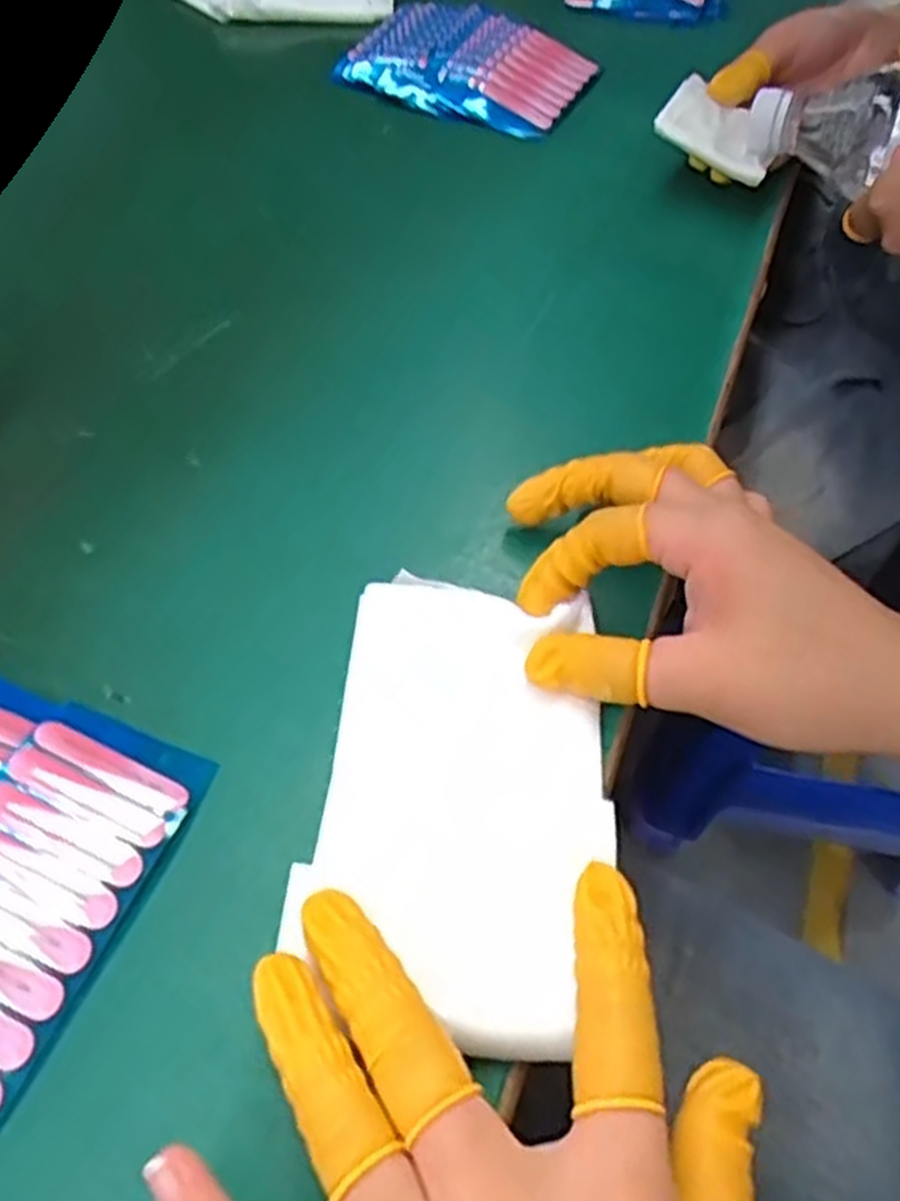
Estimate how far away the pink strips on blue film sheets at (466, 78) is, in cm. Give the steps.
Edges: (368, 33), (572, 107)
True size ~ 14.1 cm
Apparent size = sqrt((572 - 368)**2 + (107 - 33)**2) = 217 px
Focal length ~ 900 px
Depth = focal length * true size / apparent size = 900 * 14.1 / 217 = 58.5 cm
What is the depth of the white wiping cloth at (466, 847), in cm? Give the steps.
Edges: (584, 595), (478, 1059)
True size ~ 14.6 cm
Apparent size = sqrt((584 - 478)**2 + (1059 - 595)**2) = 476 px
Depth = focal length * true size / apparent size = 900 * 14.6 / 476 = 27.6 cm
